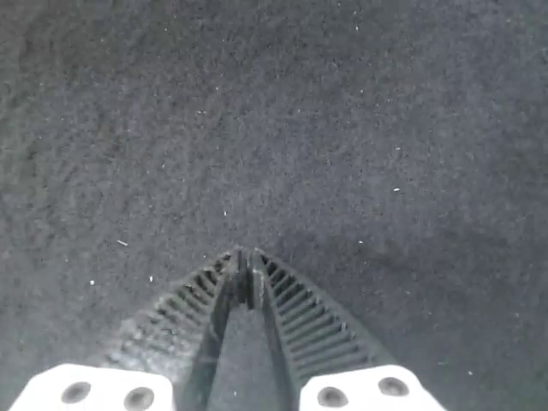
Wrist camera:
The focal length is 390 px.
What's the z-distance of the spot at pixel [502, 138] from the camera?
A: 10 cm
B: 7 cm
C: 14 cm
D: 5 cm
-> C
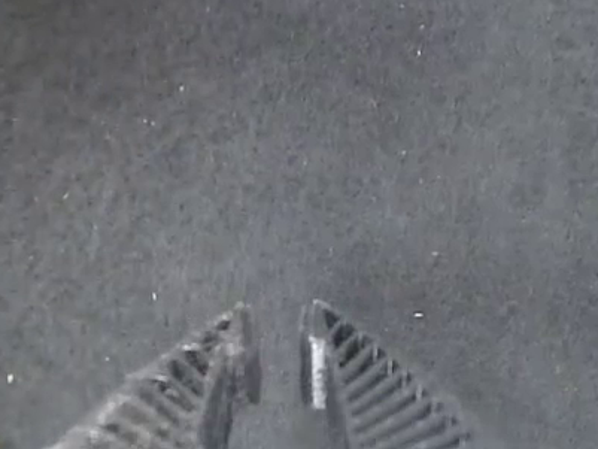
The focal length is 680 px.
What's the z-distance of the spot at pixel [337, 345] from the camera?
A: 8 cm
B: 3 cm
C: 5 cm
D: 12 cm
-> D
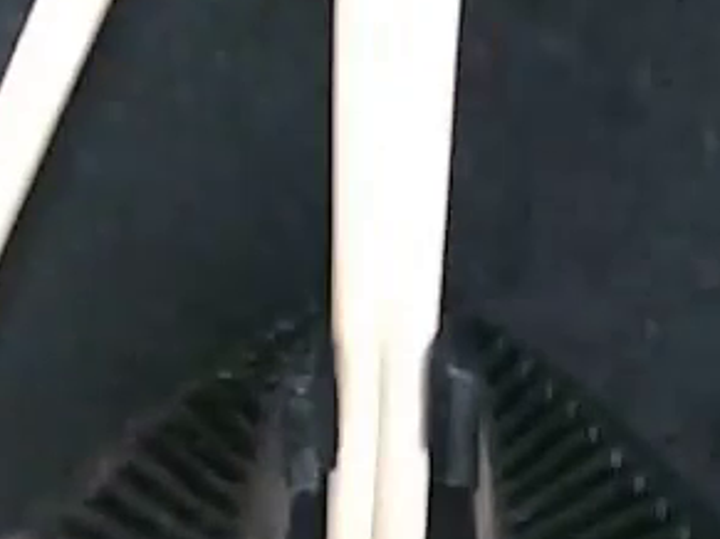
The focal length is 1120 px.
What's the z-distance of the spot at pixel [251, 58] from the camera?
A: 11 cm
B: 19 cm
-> A
